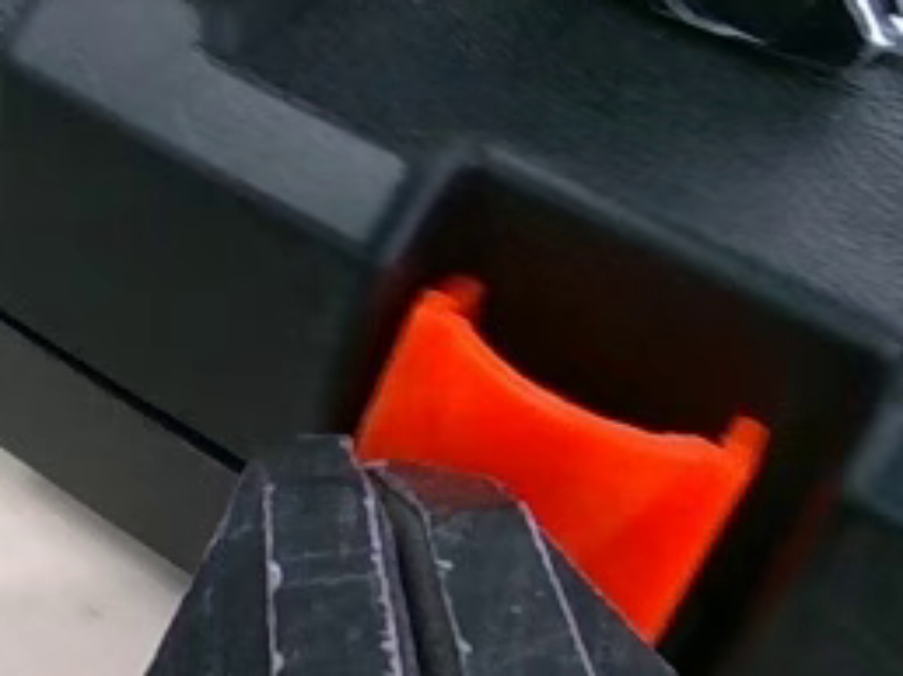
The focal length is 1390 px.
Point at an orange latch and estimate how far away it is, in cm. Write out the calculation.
Position in the image: (638, 502)
Edge pixels: (386, 371), (714, 536)
Span in the image = √((714 - 386)² + (536 - 371)²) = 367 px
Real span ≈ 2.8 cm
Depth = focal length × real span / span in the image = 1390 × 2.8 / 367 = 10.6 cm
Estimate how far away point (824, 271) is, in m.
0.104
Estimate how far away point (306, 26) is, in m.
0.121
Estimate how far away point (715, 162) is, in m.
0.112
